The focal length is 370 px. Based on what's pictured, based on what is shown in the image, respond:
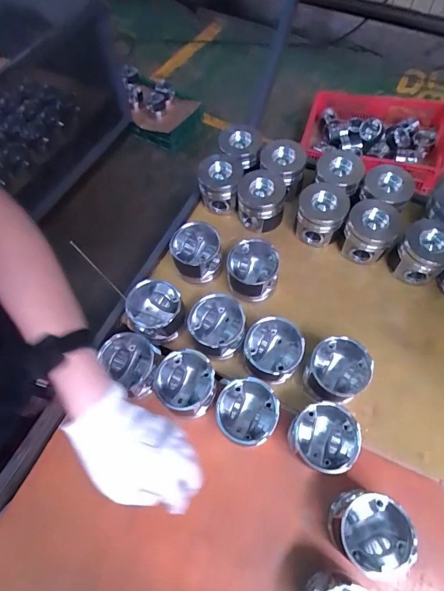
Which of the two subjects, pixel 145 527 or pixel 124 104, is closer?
pixel 145 527

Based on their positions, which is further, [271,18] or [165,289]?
[271,18]

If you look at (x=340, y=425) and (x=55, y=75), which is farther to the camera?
(x=55, y=75)

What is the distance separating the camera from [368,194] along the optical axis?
0.722 metres

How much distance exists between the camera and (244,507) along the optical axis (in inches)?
21.81

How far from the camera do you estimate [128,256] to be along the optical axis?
1.462 metres

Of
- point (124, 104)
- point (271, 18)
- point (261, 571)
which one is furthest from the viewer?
point (271, 18)

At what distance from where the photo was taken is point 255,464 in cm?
58.3

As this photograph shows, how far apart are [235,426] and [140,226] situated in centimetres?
112.0

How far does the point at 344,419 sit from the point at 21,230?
19.17 inches

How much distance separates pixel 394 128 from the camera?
1.697m

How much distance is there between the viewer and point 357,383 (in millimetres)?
562

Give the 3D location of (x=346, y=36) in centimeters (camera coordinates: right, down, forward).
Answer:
(64.9, -135.8, 191.3)

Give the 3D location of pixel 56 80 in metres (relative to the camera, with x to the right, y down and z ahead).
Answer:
(-0.638, -0.825, 1.404)

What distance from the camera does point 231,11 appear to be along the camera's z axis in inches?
85.58

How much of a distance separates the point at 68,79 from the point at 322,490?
5.253 ft

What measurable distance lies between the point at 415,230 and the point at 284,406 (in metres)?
0.401

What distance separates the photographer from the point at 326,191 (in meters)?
0.708

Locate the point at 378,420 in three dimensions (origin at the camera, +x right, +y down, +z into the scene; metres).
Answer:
(0.260, 0.208, 0.609)

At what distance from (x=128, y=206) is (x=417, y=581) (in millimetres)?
1481

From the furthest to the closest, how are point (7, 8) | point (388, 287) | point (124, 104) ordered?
point (124, 104), point (7, 8), point (388, 287)

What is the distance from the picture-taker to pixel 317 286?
0.696 metres

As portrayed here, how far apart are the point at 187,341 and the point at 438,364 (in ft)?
1.473
